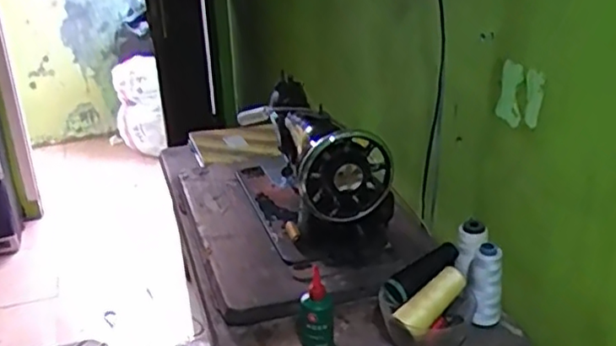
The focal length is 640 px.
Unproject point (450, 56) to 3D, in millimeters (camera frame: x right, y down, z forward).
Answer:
(220, -179, 997)

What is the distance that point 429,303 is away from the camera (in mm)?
834

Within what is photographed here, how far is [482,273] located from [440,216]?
9.94 inches

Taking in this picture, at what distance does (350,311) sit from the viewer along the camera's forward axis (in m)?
0.917

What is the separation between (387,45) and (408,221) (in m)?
0.373

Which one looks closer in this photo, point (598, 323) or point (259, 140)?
point (598, 323)

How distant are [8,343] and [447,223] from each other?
199.6cm

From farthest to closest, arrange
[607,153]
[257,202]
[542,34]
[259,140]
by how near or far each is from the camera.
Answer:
[259,140] → [257,202] → [542,34] → [607,153]

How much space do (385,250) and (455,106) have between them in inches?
10.12

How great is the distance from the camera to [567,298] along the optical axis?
81.5 cm

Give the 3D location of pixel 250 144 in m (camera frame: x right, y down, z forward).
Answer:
(-0.131, -0.064, 1.465)

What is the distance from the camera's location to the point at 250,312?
90.6 cm

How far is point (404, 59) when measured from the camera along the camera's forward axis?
1268mm

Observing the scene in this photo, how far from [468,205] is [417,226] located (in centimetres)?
14.2

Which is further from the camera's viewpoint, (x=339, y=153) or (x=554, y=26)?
(x=339, y=153)

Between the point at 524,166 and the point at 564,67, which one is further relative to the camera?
the point at 524,166

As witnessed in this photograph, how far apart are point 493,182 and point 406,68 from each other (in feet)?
1.243

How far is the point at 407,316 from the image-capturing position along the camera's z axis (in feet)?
2.701

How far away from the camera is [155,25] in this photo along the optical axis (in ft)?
7.874

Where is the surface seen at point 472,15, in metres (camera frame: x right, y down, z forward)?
(0.242, -0.231, 0.947)

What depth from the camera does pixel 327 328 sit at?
82.3 cm

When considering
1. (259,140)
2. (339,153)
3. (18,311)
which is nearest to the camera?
(339,153)

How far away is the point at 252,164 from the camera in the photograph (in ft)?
4.492
